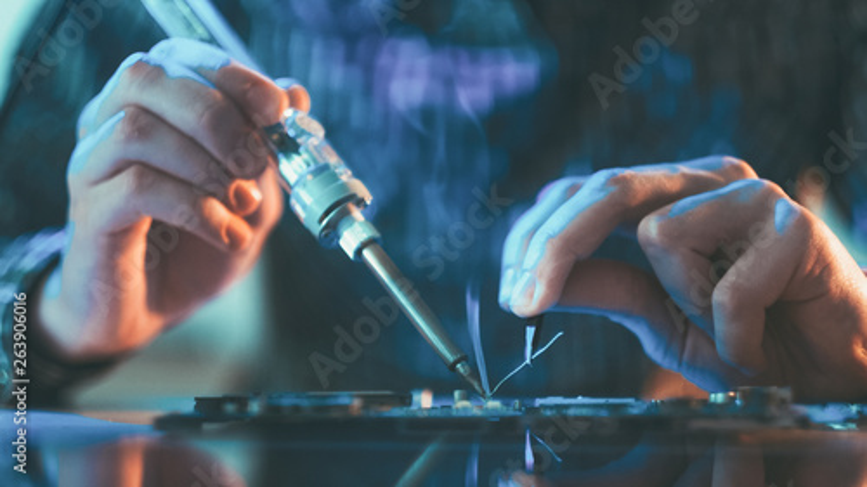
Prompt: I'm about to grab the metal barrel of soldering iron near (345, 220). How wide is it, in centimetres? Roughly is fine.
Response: Approximately 2 centimetres.

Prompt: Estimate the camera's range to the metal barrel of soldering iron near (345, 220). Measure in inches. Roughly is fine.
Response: Maybe 11 inches.

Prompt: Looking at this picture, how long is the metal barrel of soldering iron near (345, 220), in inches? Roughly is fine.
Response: Approximately 4 inches.

